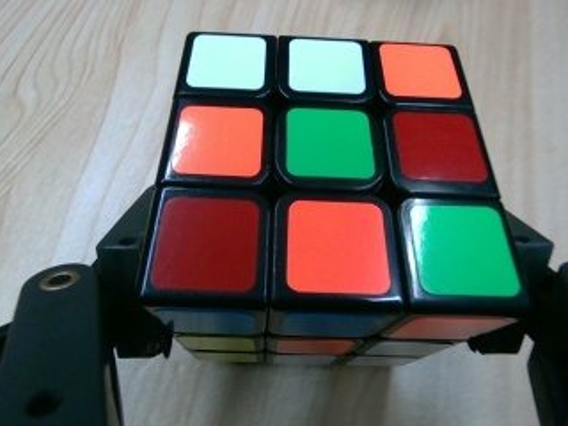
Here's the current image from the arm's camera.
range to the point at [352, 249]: 63 millimetres.
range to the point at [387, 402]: 105 millimetres.
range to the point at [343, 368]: 108 millimetres.
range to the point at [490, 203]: 68 millimetres.
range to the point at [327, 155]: 72 millimetres.
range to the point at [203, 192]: 68 millimetres.
